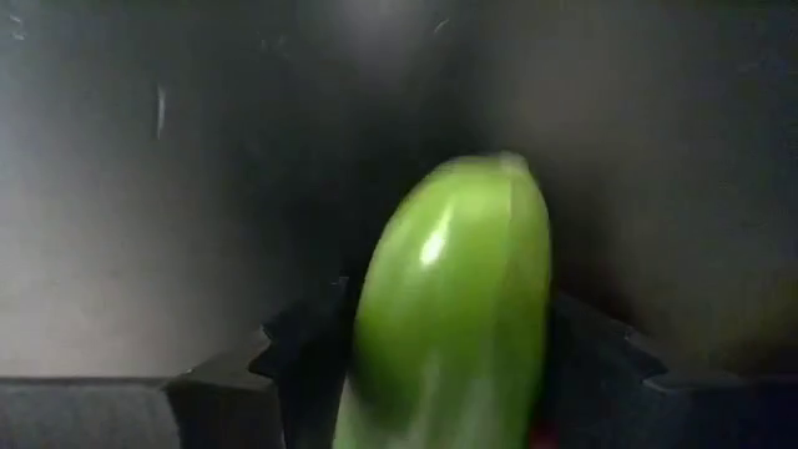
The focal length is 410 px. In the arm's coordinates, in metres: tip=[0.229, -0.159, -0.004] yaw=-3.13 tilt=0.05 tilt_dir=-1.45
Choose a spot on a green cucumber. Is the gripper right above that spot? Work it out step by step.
Green cucumber: pixel (455, 299)
Going straight down, the gripper lands at: (438, 298)
Offset right in the picture ~ 0.000 m
Offset up in the picture ~ 0.014 m
Picture right, in the arm's axes = (cos(yaw), sin(yaw)) = (cos(-3.13), sin(-3.13)) = (-1.000, -0.012)
Picture up, in the arm's axes = (-sin(yaw), cos(yaw)) = (0.012, -1.000)
Move = offset right * picture right + offset up * picture up = 0.000 * (-1.000, -0.012) + 0.014 * (0.012, -1.000) = (0.000, -0.014) m
Goal = tip + move = (0.229, -0.159) + (0.000, -0.014) = (0.229, -0.173) m
Distance to move = sqrt(0.000**2 + (-0.014)**2) = 0.014 m
Lined up (within 0.02 m)? 0.014 < 0.02, so yes
